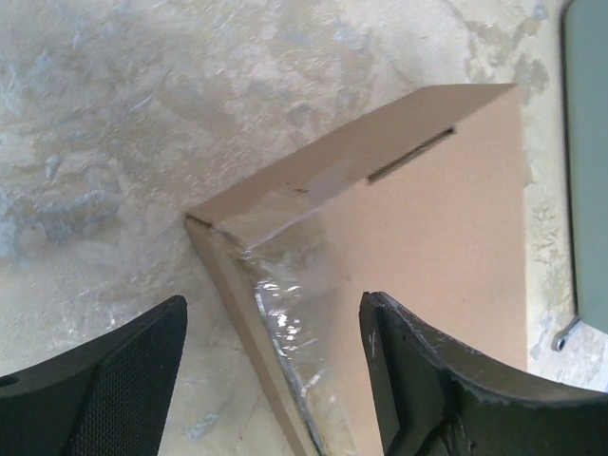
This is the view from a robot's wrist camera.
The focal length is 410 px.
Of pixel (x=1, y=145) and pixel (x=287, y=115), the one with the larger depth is pixel (x=287, y=115).
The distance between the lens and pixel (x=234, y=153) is 20.0 cm.
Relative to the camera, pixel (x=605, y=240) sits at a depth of 42.1 cm.
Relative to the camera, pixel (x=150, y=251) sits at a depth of 18.7 cm.
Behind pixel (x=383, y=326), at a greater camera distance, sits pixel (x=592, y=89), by 23.0 cm.
